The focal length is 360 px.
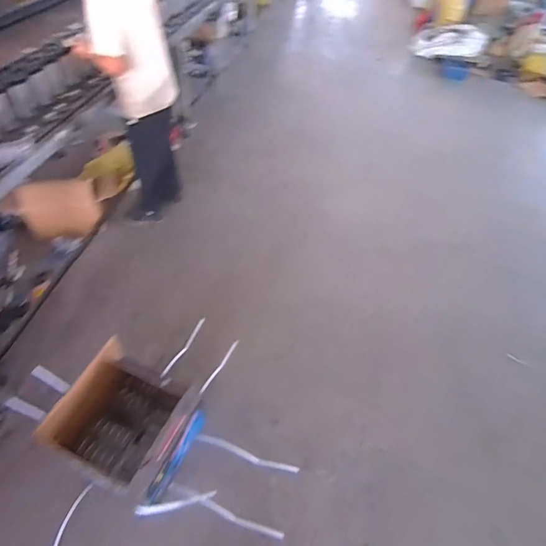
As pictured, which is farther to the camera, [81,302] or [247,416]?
[81,302]

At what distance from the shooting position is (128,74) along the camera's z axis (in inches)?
69.51

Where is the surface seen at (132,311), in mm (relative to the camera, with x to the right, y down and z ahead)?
(-767, 209, 1950)

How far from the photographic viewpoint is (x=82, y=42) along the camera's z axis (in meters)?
1.712

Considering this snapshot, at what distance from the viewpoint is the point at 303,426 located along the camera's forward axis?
63.00 inches

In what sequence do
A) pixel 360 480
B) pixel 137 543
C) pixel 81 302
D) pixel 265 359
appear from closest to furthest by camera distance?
1. pixel 137 543
2. pixel 360 480
3. pixel 265 359
4. pixel 81 302

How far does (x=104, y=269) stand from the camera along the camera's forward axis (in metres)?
2.212

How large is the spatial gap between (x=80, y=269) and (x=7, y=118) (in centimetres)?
84.4

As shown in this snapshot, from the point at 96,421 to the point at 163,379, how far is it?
0.399 meters

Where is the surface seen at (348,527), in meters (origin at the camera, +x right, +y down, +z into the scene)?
(0.301, 1.012, 1.422)

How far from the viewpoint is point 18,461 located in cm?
145.3

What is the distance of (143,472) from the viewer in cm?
108.4

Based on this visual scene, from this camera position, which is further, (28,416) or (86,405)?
(28,416)

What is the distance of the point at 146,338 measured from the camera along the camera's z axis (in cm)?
187.8

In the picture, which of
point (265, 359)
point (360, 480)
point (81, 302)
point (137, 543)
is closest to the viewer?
point (137, 543)

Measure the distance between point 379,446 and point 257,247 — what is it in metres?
1.174

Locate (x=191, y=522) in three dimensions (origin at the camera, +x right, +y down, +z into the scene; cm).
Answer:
(-30.4, 92.6, 132.7)

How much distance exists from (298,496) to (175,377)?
0.770 metres

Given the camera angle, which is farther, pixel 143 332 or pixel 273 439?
pixel 143 332

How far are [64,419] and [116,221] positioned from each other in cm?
143.0

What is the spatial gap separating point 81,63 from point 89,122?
609 millimetres

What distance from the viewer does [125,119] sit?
1961mm

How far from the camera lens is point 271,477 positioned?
1.503m
